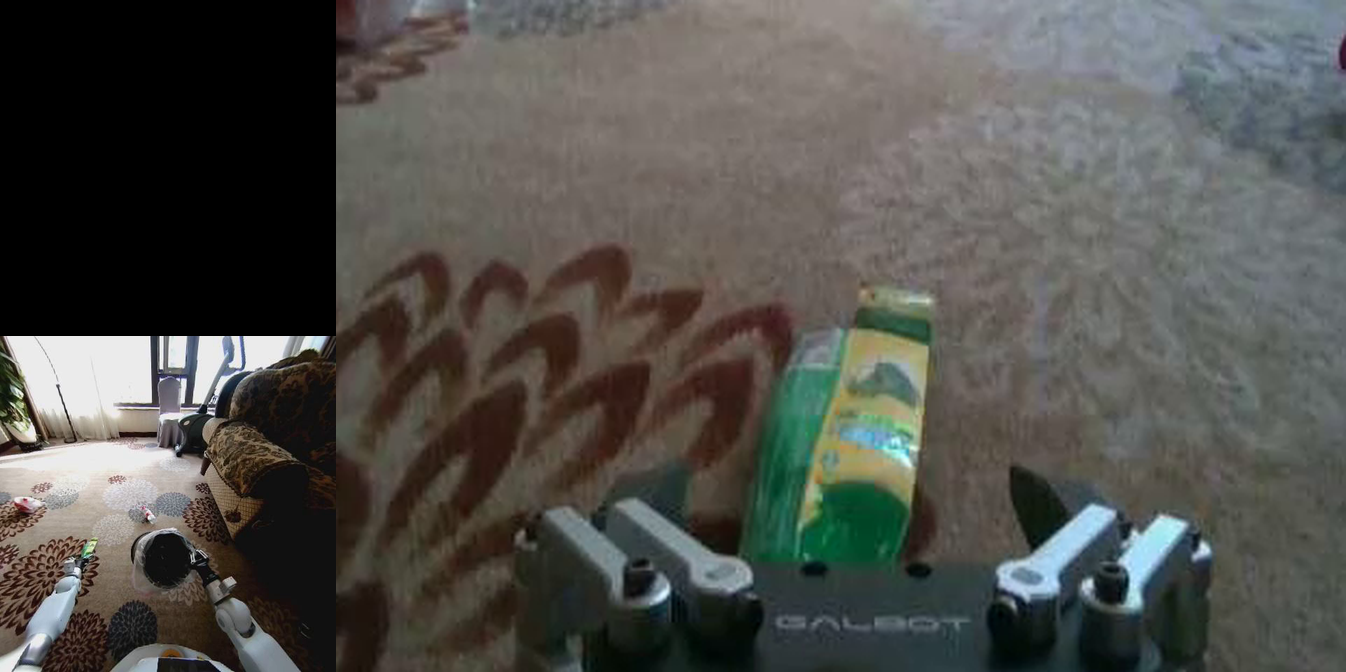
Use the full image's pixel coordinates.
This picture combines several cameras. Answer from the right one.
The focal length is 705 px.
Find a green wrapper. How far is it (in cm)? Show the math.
Position in the image: (845, 450)
Endpoints: (768, 416), (922, 437)
Size in pixels = √((922 - 768)² + (437 - 416)²) = 155 px
True size ≈ 6.8 cm
Distance = focal length × true size / size in pixels = 705 × 6.8 / 155 = 30.9 cm
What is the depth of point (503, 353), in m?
0.388
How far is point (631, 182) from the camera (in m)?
0.520
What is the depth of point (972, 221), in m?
0.463
